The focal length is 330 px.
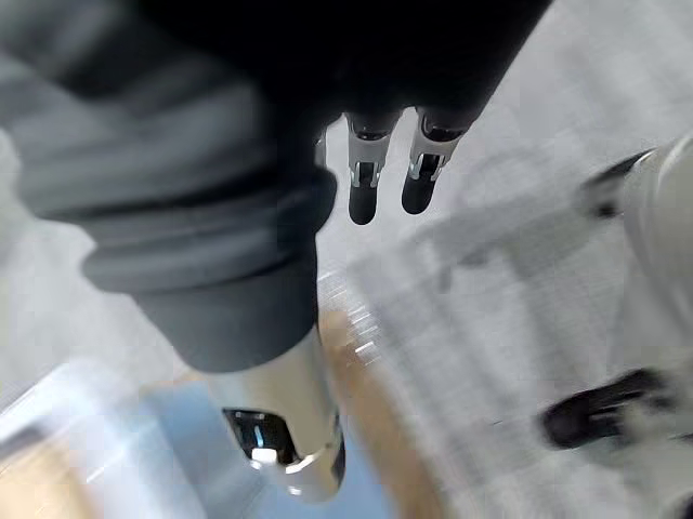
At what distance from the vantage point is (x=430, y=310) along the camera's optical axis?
504mm

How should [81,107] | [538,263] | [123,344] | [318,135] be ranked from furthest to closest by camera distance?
[123,344] > [538,263] > [318,135] > [81,107]

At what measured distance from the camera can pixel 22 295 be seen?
36.62 inches

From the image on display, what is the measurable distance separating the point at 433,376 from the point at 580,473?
0.232 metres

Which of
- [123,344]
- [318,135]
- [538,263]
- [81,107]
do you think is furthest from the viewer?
[123,344]

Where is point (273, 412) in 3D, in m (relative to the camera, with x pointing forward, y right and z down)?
(0.075, -0.015, 0.032)

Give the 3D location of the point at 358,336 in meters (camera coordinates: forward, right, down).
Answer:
(0.529, 0.036, 0.105)

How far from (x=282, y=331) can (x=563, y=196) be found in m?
0.534

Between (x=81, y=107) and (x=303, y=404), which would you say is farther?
(x=303, y=404)

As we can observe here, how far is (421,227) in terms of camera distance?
509 mm

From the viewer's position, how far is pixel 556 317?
0.466 m

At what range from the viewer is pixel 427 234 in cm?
50.7

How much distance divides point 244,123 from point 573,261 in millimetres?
540

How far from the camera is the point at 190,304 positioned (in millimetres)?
62

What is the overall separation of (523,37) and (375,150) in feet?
0.289

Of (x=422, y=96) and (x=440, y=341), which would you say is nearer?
(x=422, y=96)

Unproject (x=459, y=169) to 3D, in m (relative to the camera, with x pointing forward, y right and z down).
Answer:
(0.500, 0.188, -0.158)

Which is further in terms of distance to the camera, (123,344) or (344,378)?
(123,344)

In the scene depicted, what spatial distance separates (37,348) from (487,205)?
1.198 meters

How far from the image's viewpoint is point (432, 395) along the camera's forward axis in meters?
0.499

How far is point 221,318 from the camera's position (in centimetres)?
6.3

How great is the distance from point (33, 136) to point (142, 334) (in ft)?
2.579

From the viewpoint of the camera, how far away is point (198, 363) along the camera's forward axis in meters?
0.071
